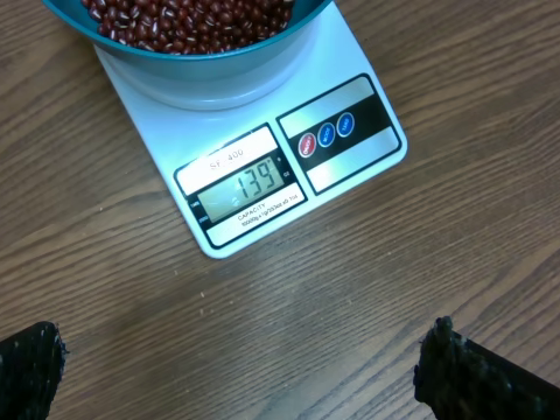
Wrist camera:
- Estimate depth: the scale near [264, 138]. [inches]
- 9.3 inches
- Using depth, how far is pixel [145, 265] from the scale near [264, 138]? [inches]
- 4.4 inches
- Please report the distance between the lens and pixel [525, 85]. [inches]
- 11.4 inches
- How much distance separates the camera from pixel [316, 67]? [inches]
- 9.6 inches
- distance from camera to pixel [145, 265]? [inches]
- 9.5 inches
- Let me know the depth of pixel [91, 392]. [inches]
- 9.0 inches
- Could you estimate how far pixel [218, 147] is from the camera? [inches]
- 9.1 inches
